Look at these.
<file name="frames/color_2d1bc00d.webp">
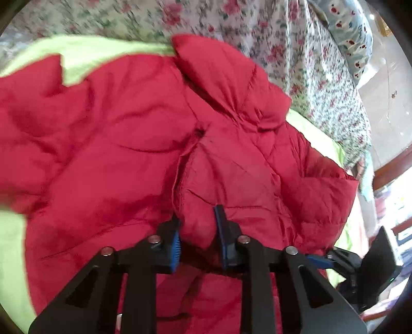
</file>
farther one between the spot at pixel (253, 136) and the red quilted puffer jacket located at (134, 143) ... The spot at pixel (253, 136).
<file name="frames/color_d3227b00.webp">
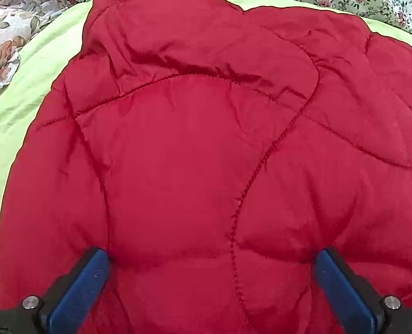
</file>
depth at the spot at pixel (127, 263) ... 10.0 centimetres.
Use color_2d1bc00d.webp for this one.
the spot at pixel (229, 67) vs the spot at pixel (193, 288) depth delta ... 7.4 centimetres.
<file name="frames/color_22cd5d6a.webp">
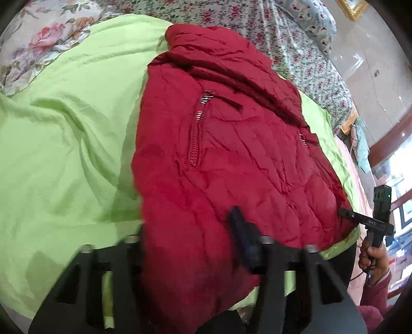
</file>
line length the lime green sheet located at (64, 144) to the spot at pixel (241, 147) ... 22.2 centimetres.
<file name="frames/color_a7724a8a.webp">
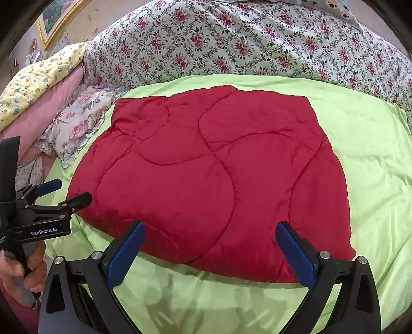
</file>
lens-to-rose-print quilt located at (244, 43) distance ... 35.3 centimetres.
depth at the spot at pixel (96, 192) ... 20.1 centimetres.
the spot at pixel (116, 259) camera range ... 6.3 centimetres.
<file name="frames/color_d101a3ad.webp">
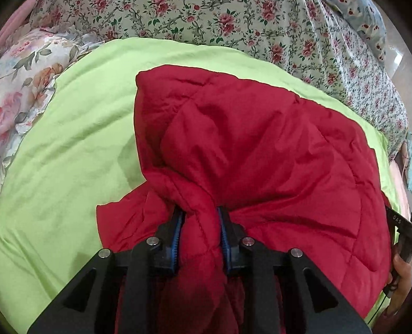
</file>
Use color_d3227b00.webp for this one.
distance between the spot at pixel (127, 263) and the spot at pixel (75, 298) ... 3.3 centimetres.
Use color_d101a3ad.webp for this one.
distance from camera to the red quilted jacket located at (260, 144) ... 10.2 centimetres.
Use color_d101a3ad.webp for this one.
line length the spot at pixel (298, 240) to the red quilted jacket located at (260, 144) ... 6.7 centimetres.
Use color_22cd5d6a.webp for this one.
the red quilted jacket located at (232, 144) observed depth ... 19.6 centimetres.
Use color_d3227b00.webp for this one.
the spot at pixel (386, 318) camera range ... 5.0 centimetres.
